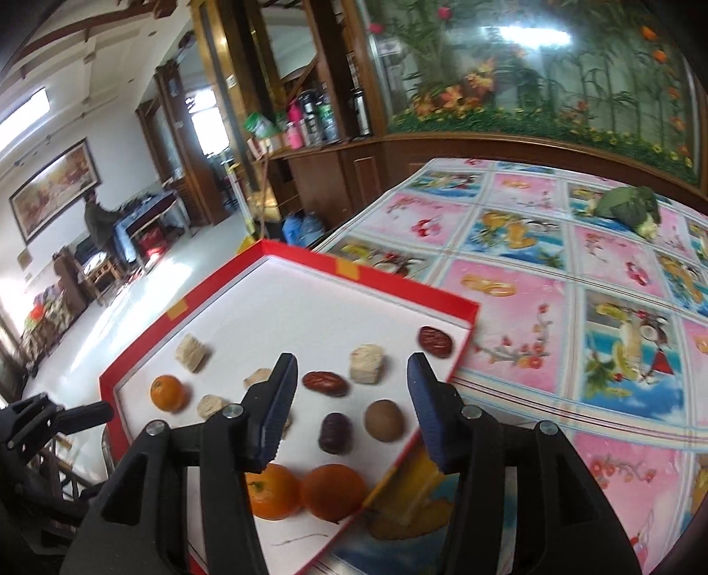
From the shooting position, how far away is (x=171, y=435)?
62 millimetres

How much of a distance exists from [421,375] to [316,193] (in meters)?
1.62

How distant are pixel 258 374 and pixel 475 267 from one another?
22.0 cm

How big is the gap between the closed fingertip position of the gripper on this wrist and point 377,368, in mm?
40

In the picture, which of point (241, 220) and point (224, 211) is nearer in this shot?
point (241, 220)

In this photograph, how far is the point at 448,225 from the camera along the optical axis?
1.091 feet

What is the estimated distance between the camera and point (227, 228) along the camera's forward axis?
2999 mm

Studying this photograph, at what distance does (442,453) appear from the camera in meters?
0.07

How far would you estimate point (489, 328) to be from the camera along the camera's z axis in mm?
194

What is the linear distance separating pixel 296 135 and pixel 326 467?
1.80m

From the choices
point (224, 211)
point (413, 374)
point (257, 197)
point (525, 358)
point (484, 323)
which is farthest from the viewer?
point (224, 211)

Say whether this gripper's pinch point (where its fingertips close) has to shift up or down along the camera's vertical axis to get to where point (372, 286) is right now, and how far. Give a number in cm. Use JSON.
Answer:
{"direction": "up", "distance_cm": 4.1}

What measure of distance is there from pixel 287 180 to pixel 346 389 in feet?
6.85

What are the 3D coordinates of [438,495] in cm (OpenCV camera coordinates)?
(4.8, 11.1, 11.2)

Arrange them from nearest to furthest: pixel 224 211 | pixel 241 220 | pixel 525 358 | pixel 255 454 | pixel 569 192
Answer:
pixel 255 454, pixel 525 358, pixel 569 192, pixel 241 220, pixel 224 211

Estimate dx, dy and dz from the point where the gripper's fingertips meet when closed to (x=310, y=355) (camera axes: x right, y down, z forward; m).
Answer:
(-0.031, 0.012, 0.074)

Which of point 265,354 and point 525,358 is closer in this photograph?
point 525,358

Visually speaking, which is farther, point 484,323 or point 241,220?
point 241,220

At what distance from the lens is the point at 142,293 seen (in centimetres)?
225.7

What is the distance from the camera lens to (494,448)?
0.187 ft

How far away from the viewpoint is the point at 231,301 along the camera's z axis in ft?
0.90

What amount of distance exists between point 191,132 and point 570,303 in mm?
3879

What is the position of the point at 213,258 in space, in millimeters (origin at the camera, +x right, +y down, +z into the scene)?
(-1315, -317, 2380)

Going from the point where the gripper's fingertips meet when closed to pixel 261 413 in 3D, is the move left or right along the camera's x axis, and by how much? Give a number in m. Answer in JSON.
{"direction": "left", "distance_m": 0.028}

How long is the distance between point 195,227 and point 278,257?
3.90 metres

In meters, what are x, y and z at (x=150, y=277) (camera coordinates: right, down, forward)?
(-2.306, -0.171, 2.525)

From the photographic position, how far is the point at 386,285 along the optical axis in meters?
0.23
